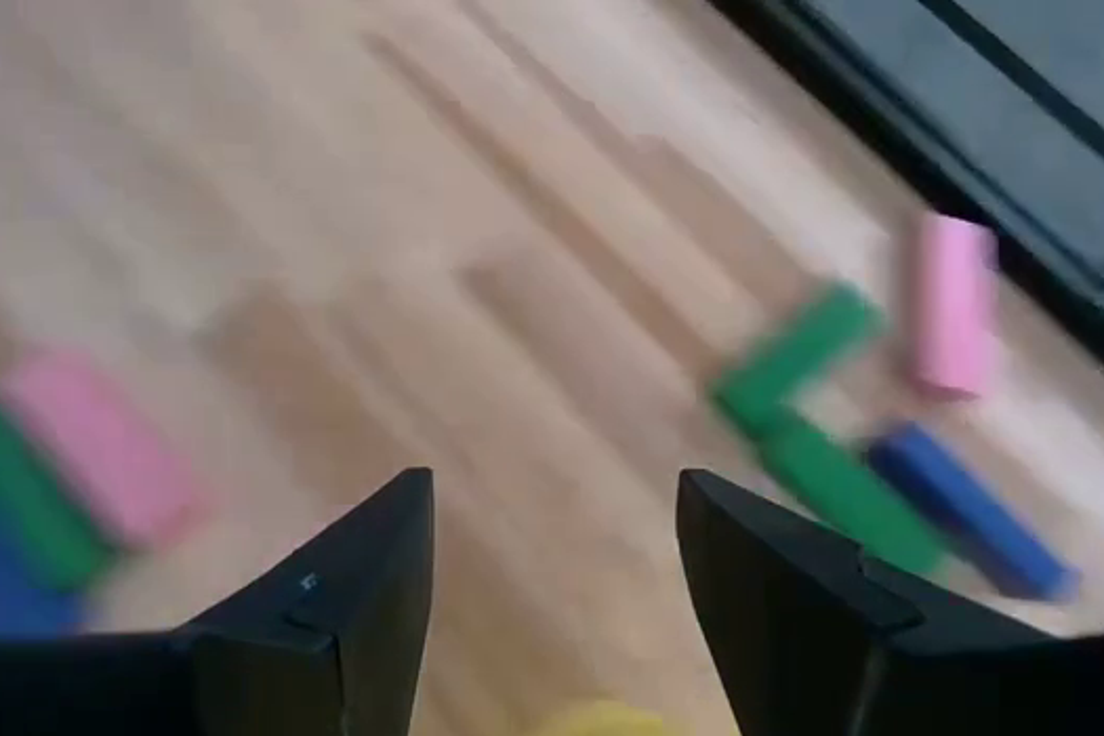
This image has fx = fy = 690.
What distance separates the green block @ (38, 514) from the pink block @ (112, 455)?
Answer:
2.8 centimeters
Along its longest axis, how long is the pink block @ (112, 455)?
Answer:
8.3 centimeters
How wide is the pink block @ (112, 455) where the fingers would close on it?
Answer:
3.3 centimeters
